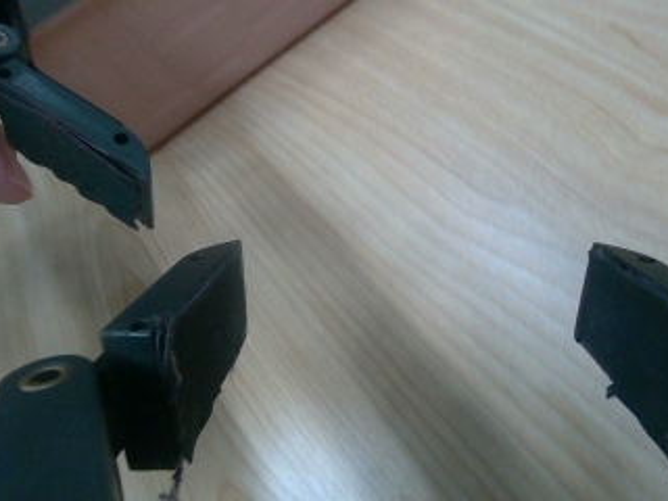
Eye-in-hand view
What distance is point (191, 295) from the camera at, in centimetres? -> around 7.3 cm
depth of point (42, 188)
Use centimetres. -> around 26.0 cm
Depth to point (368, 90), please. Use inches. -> around 8.4 in
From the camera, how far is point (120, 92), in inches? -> around 8.6 in
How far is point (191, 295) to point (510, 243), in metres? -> around 0.111 m
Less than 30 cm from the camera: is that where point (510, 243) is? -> yep
